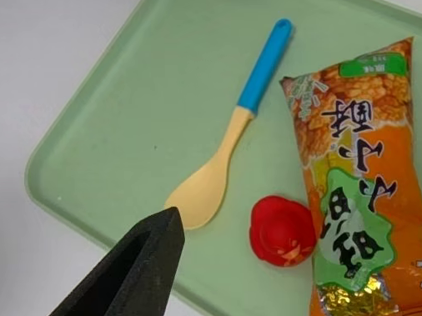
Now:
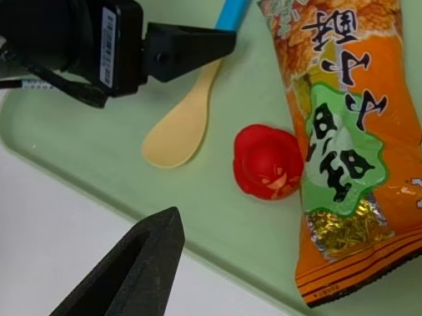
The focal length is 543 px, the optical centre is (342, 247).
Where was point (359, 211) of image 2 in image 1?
[368, 288]
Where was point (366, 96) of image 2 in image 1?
[378, 181]
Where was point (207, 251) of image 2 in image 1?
[217, 309]
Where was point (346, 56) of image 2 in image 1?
[361, 144]
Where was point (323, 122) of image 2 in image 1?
[338, 205]
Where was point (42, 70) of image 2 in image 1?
moved
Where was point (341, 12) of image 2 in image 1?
[358, 103]
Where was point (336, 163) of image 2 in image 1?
[348, 243]
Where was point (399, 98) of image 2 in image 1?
[408, 184]
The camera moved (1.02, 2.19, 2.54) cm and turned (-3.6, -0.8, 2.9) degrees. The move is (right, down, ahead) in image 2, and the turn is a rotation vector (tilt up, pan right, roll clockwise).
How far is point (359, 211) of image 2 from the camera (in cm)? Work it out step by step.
In image 1: (368, 288)
Lens distortion: small
With the camera's turn undone = (368, 288) rotated by (3.6, 0.8, -2.9) degrees = (377, 252)
Shift in y = 252 - 211 = 41 px
Pixels from centre = 252 - 247 = 5 px
Depth = (focal length · move down - pixels from centre · move ahead) / shift = (543 · 2.19 - 5 · 2.54) / 41 = (1189.17 - 12.7) / 41 = 1176.47 / 41 = 28.7 cm
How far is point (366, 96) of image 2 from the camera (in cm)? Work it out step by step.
In image 1: (378, 181)
Lens distortion: small
With the camera's turn undone = (378, 181) rotated by (3.6, 0.8, -2.9) degrees = (382, 144)
Shift in y = 144 - 96 = 48 px
Pixels from centre = 144 - 247 = -103 px
Depth = (focal length · move down - pixels from centre · move ahead) / shift = (543 · 2.19 - (-103) · 2.54) / 48 = (1189.17 - (-261.62)) / 48 = 1450.79 / 48 = 30.2 cm
